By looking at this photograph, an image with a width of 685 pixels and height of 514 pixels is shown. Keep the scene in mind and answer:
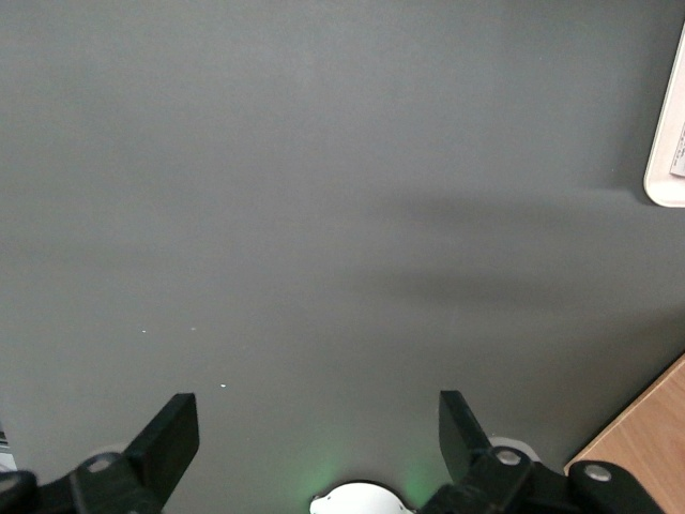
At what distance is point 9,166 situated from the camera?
0.561m

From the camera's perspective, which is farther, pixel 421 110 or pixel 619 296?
pixel 619 296

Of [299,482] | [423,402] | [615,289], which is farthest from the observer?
[299,482]

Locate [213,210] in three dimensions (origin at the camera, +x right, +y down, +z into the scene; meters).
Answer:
(-0.176, -0.070, 0.553)

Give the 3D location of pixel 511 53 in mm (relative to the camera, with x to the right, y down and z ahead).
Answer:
(179, -227, 446)

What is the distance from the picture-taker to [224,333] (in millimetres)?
628

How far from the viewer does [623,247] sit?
511 mm

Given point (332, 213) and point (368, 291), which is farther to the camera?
point (368, 291)

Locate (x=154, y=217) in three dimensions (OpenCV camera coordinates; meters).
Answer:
(-0.262, -0.061, 0.567)

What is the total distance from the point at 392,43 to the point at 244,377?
20.22 inches

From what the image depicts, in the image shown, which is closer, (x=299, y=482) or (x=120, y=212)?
(x=120, y=212)

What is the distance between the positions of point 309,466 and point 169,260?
1.381 feet

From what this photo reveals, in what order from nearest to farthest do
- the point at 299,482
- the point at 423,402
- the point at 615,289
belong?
the point at 615,289, the point at 423,402, the point at 299,482

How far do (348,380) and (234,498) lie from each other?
358 millimetres

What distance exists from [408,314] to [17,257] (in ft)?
1.916

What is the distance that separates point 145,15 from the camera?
47.2cm

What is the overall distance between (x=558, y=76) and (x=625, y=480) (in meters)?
0.468

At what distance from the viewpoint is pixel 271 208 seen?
0.544 metres

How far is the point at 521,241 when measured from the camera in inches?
20.57

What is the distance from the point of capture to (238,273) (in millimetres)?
586

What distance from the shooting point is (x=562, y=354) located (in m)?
0.577

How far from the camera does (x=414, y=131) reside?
0.487 meters

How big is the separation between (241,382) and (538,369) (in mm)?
450
